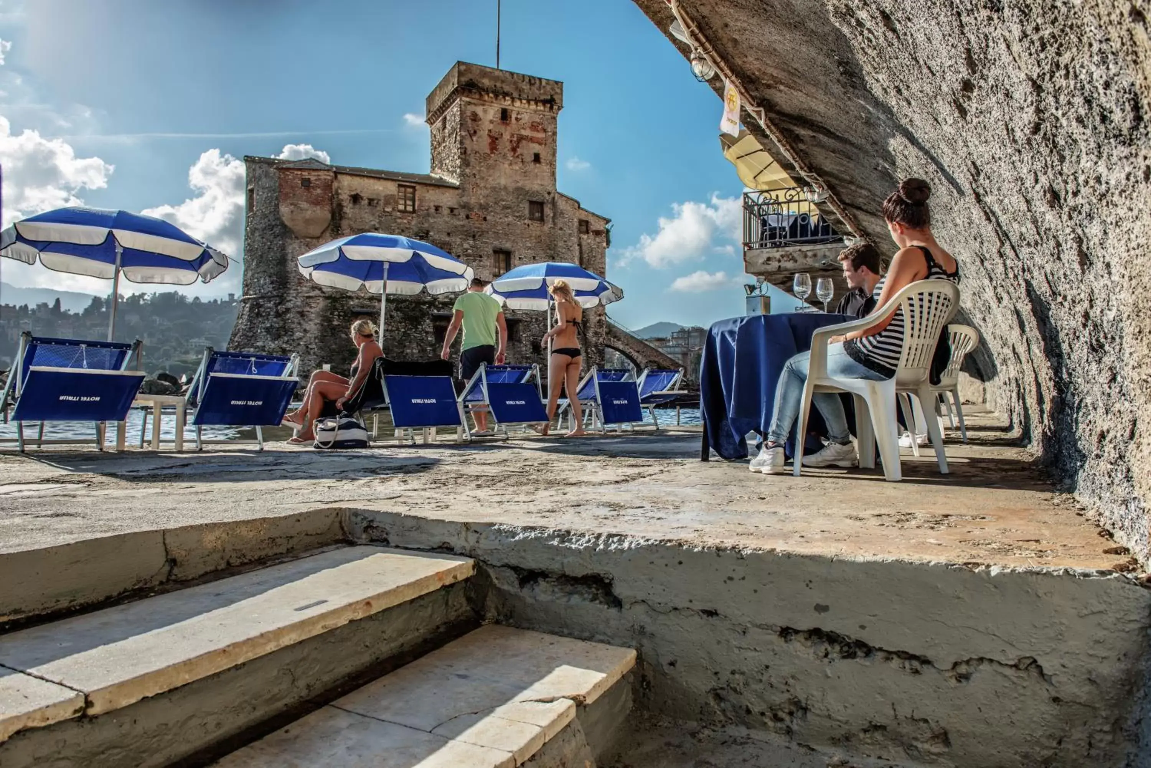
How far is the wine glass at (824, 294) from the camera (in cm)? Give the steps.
Endpoints: (824, 277), (824, 312)
Actual span ≈ 18.6 cm
Span in pixels = 312 - 277 = 35 px
Focal length ≈ 690 px
Depth = focal length * actual span / span in pixels = 690 * 18.6 / 35 = 366.7 cm
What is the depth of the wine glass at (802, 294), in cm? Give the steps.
Endpoints: (802, 272), (802, 311)
Actual span ≈ 21.3 cm
Span in pixels = 311 - 272 = 39 px
Depth = focal length * actual span / span in pixels = 690 * 21.3 / 39 = 376.8 cm
